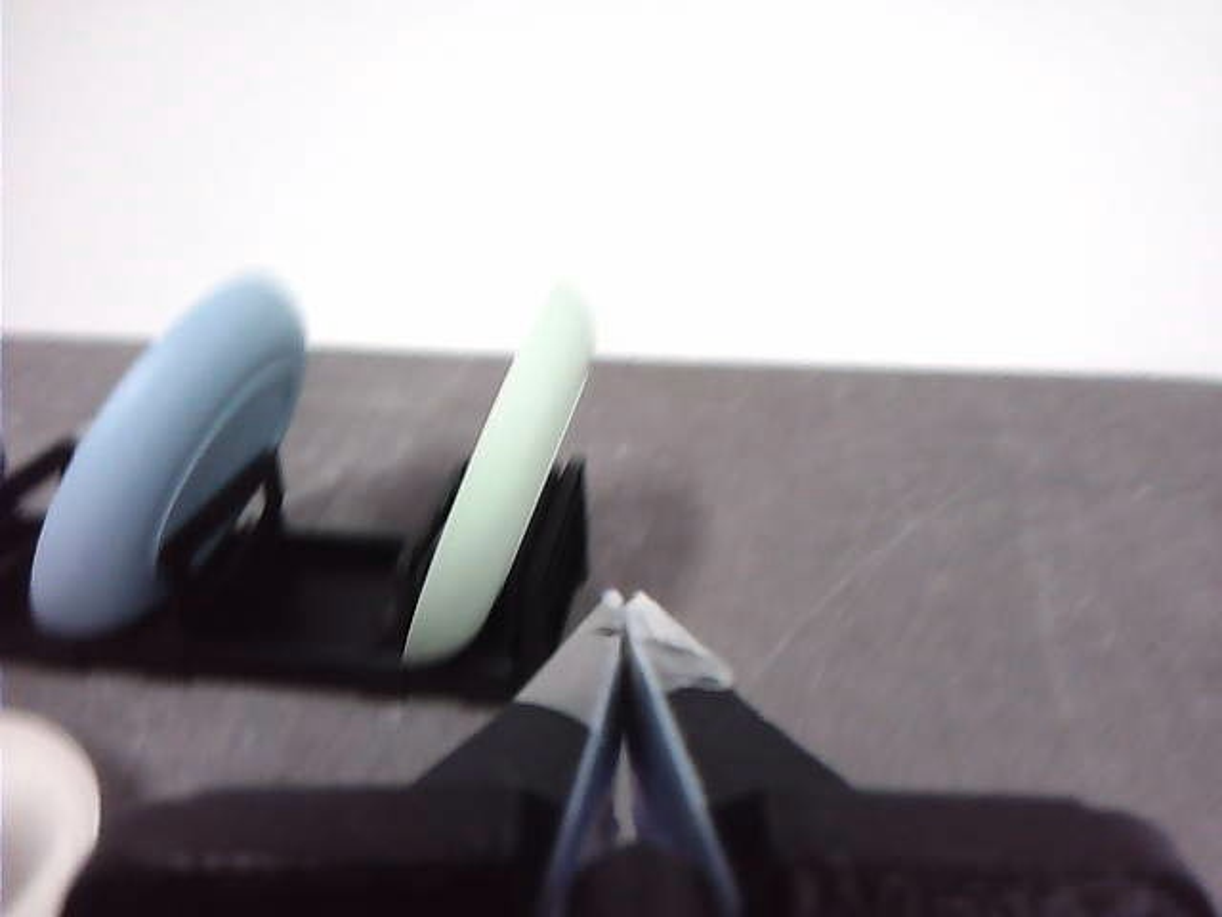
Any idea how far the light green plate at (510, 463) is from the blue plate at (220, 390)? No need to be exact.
Roughly 0.14 m.

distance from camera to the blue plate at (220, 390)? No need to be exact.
The camera is 0.37 m from the blue plate at (220, 390).

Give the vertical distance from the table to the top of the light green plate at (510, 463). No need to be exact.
It reaches 0.18 m.

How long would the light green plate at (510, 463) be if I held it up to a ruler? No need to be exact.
0.17 m or so.

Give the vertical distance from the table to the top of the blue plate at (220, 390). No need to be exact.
It reaches 0.18 m.

